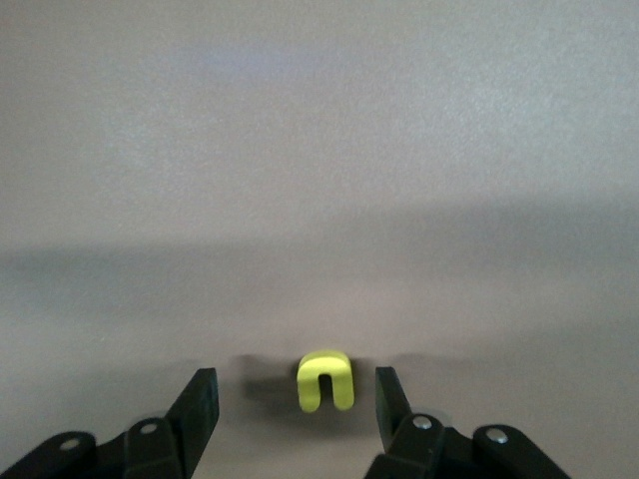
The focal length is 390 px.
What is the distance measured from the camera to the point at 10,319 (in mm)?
164

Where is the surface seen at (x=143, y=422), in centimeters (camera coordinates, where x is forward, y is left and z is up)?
(11.1, 5.2, -5.3)

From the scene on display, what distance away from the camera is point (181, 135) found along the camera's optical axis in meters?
0.151

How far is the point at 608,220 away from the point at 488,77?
0.244 feet

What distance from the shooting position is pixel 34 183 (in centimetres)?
15.5

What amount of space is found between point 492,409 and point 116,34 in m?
0.216

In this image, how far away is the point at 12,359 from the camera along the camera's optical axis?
0.166 meters

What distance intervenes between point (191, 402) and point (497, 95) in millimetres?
157

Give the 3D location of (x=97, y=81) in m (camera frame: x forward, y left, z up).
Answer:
(0.149, 0.087, 0.062)

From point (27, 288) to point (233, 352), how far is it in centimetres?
9.1

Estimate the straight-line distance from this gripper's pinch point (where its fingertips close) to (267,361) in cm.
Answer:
1.5

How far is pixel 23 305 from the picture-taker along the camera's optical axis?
0.163 meters

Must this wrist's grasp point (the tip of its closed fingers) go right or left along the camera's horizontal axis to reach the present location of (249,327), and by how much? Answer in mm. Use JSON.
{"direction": "left", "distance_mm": 20}

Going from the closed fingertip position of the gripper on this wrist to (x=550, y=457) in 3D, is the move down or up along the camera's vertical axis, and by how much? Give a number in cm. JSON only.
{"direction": "down", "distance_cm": 3.5}

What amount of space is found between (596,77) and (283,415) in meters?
0.185

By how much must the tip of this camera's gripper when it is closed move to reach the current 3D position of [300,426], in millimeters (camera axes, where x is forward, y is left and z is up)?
(4, -1, -21)

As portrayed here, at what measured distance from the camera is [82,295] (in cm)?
16.1

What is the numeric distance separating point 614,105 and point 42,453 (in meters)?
0.219

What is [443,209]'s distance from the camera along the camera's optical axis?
0.503 feet

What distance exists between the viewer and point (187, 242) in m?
0.157

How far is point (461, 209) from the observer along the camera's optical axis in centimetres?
15.3

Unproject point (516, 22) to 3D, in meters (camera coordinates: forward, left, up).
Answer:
(0.143, -0.073, 0.082)
